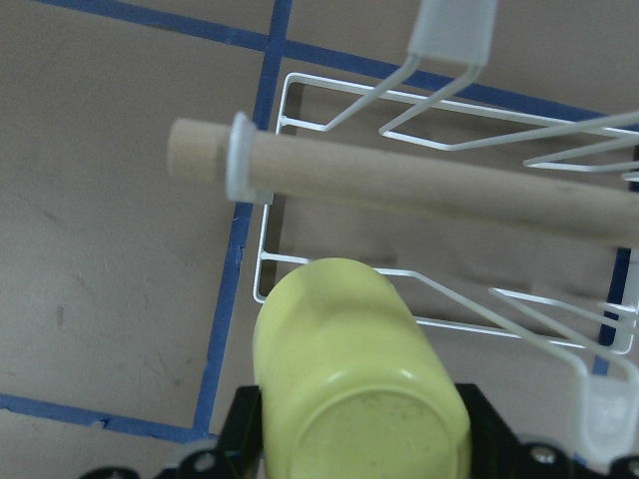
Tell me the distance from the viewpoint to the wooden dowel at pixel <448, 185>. 10.2 cm.
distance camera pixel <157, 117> 27.0 cm.
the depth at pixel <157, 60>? 26.8 cm.
